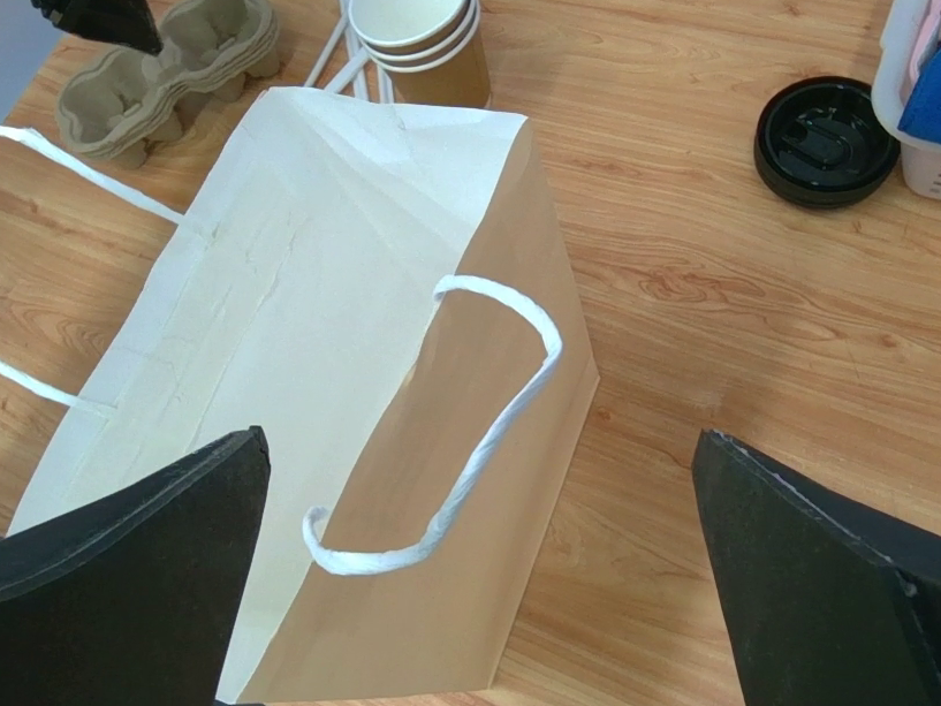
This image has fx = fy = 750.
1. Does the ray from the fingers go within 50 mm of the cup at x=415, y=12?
No.
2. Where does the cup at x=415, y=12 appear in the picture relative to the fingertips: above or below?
Above.
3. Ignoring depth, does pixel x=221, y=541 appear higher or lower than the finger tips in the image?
Lower.
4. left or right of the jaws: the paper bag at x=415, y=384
Left.
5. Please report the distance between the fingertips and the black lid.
Approx. 448 mm.
